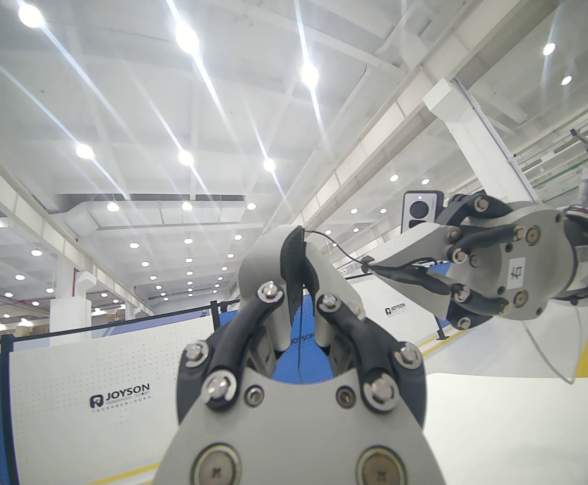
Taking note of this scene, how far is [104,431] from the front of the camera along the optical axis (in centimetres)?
121.6

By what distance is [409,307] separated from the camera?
249.1cm

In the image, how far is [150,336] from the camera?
4.817 feet

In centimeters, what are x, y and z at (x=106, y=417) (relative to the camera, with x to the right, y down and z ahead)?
(-118.1, 108.2, 124.3)

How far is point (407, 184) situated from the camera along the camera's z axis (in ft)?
17.911

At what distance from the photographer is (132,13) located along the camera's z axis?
200.9 centimetres

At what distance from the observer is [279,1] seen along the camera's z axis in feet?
7.380

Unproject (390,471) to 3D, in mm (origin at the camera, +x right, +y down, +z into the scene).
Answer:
(21, 53, 46)

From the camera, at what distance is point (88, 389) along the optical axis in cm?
125.1

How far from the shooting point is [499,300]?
0.142 metres

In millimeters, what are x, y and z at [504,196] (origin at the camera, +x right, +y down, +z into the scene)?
(1877, -421, 1890)

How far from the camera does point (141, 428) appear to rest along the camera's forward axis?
1.300m

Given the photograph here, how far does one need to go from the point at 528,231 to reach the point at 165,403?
192.9 cm

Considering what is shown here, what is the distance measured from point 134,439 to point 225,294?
20.972 feet
